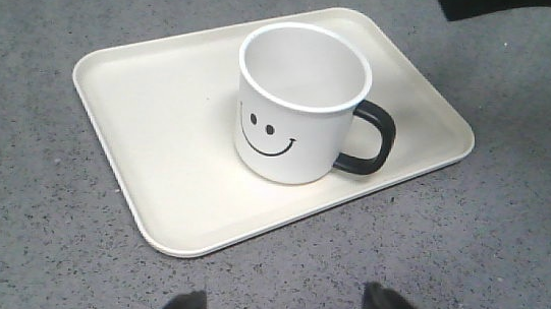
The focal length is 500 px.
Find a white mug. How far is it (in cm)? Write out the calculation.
Location: (306, 81)
Edges: (312, 180), (320, 27)
Span in the image = sqrt((320 - 312)^2 + (180 - 27)^2) = 153 px
Actual span ≈ 11.4 cm
Distance from the camera = focal length * actual span / span in the image = 500 * 11.4 / 153 = 37.3 cm
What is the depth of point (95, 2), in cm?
49.5
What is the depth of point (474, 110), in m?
0.492
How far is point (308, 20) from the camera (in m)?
0.522
